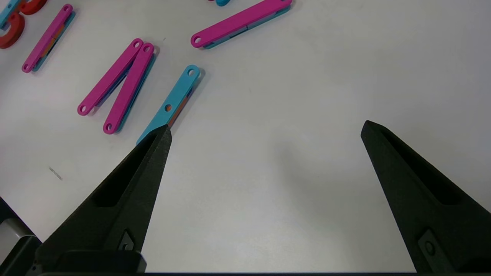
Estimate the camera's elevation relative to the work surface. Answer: 24.6cm
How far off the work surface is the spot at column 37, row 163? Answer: 0.0cm
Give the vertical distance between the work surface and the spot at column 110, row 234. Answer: 18.6cm
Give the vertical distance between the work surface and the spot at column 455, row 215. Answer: 15.9cm
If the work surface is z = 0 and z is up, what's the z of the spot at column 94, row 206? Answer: 18.3cm
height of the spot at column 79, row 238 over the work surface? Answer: 19.0cm
